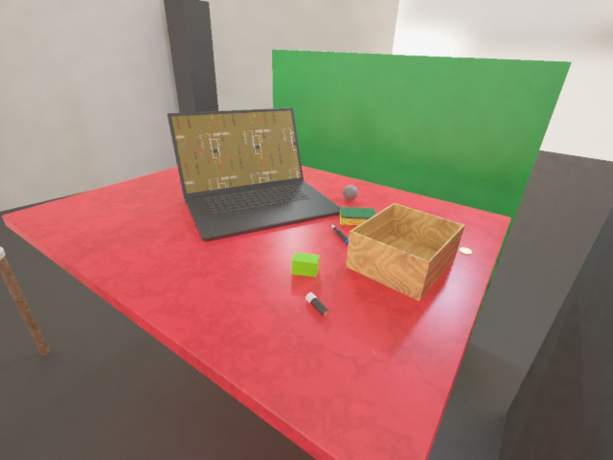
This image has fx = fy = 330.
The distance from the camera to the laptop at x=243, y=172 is 959 mm.
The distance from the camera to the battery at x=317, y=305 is 535 mm.
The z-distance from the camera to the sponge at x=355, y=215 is 802 mm.
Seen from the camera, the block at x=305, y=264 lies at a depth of 613 mm.
